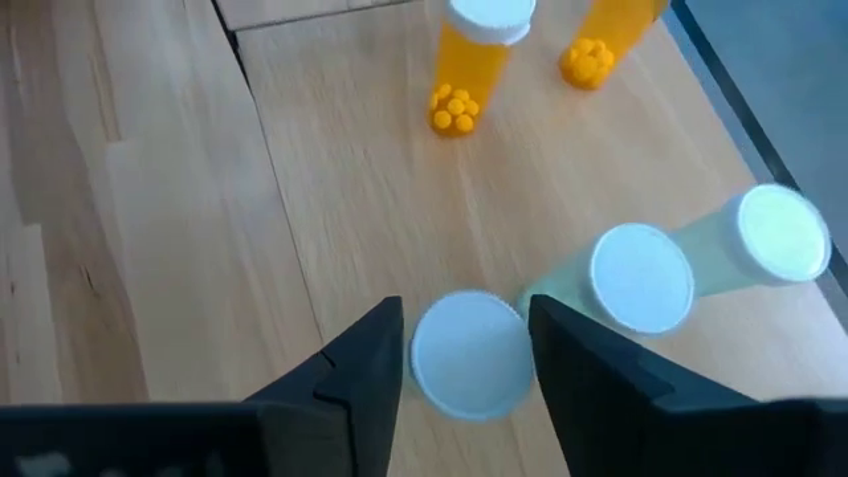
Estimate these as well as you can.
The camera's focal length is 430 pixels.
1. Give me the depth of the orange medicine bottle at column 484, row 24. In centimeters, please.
11.7 cm
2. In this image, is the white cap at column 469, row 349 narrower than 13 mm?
no
